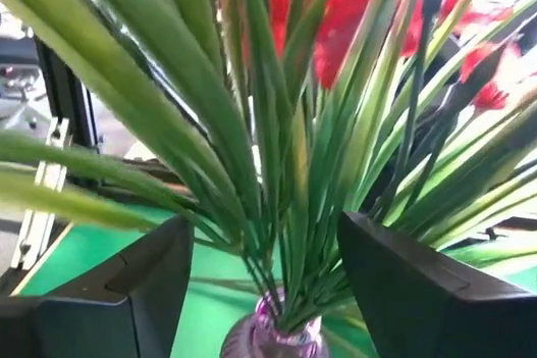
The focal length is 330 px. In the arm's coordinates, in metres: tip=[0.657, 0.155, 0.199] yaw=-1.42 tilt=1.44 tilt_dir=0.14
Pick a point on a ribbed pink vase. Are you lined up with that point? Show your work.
Ribbed pink vase: at (255, 341)
Where the gripper would land if lowered straight down: (274, 226)
Gap right in the picture ≈ 0.002 m
Gap up in the picture ≈ 0.015 m, ignoring height (the point only appears below the landing spot because of the viewpoint)
Picture right, in the arm's axes = (cos(yaw), sin(yaw)) = (cos(-1.42), sin(-1.42)) = (0.150, -0.989)
Picture up, in the arm's axes = (-sin(yaw), cos(yaw)) = (0.989, 0.150)
Move = gap right × picture right + gap up × picture up = 0.002 × (0.150, -0.989) + 0.015 × (0.989, 0.150) = (0.015, 0.000) m
Goal = tip + move = (0.657, 0.155) + (0.015, 0.000) = (0.672, 0.155) m
Distance to move = √(0.015² + 0.000²) = 0.015 m
Lined up (within 0.02 m)? 0.015 < 0.02, so yes
